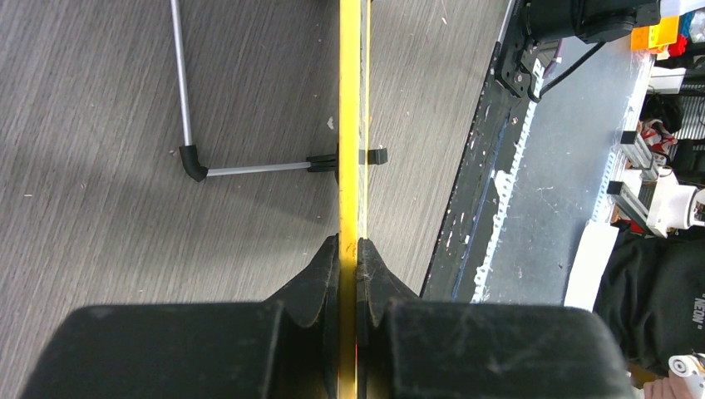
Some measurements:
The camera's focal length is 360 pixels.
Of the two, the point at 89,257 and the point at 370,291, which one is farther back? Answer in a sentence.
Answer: The point at 89,257 lies farther out.
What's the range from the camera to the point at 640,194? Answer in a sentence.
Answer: It's 91.8 cm away.
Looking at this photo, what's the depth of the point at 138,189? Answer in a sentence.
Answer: It's roughly 23.2 cm from the lens.
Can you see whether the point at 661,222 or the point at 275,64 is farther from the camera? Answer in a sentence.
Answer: The point at 661,222 is the farther one.
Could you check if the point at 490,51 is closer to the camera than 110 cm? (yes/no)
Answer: yes
